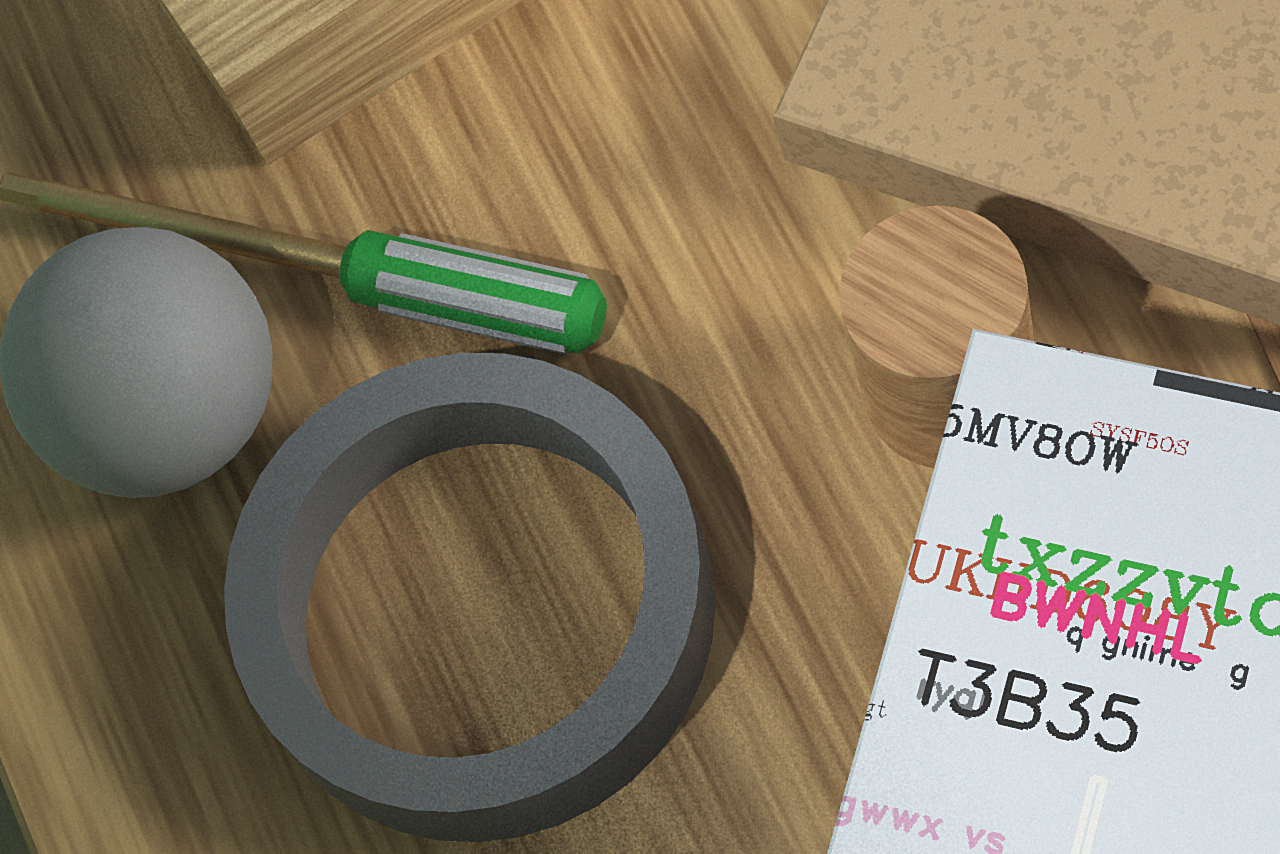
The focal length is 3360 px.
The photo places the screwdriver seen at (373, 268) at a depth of 0.718 m.
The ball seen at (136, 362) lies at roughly 0.677 m from the camera.
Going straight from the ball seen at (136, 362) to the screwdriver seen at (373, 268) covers 0.064 m.
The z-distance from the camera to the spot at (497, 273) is 0.712 m.
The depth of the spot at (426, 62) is 0.753 m.
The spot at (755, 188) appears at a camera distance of 0.729 m.
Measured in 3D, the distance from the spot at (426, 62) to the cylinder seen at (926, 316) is 0.154 m.
